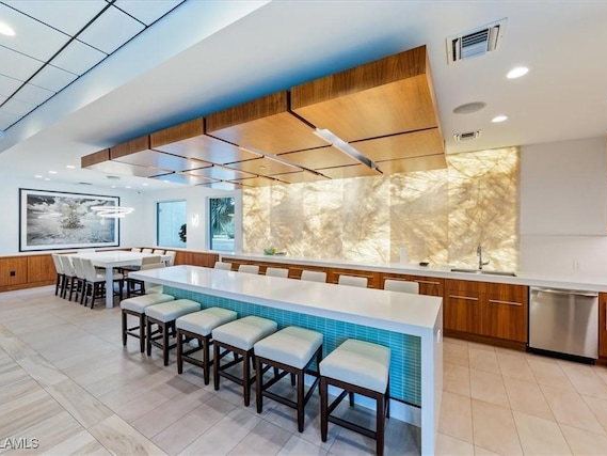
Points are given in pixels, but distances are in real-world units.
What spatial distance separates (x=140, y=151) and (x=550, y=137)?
5110mm

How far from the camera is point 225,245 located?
26.0 ft

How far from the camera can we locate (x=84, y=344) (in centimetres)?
357

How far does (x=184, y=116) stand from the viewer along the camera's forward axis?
3.01 m

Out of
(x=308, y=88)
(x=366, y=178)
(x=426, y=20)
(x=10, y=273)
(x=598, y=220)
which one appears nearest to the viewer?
(x=426, y=20)

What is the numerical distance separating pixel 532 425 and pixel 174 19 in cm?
397

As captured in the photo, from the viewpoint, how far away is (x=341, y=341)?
2.36 m

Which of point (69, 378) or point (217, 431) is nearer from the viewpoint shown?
point (217, 431)

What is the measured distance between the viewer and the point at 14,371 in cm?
293

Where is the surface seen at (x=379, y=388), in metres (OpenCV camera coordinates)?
(0.47, 0.99, 1.67)

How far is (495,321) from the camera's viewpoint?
135 inches

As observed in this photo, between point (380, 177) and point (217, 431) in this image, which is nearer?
point (217, 431)

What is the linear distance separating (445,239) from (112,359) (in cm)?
480

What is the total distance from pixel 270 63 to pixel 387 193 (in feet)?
10.8

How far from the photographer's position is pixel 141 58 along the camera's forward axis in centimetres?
209

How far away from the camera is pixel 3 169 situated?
568cm

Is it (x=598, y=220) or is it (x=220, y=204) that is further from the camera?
(x=220, y=204)

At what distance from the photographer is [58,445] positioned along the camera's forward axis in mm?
1913

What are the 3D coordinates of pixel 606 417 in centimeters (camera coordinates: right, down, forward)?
(244, 152, 216)

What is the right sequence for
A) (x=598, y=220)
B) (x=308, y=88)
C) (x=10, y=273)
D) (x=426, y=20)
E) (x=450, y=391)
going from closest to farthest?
(x=426, y=20), (x=308, y=88), (x=450, y=391), (x=598, y=220), (x=10, y=273)

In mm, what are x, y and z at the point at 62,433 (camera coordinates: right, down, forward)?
(-1794, 1524, 2038)

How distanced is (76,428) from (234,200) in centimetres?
563

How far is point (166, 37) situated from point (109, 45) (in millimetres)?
654
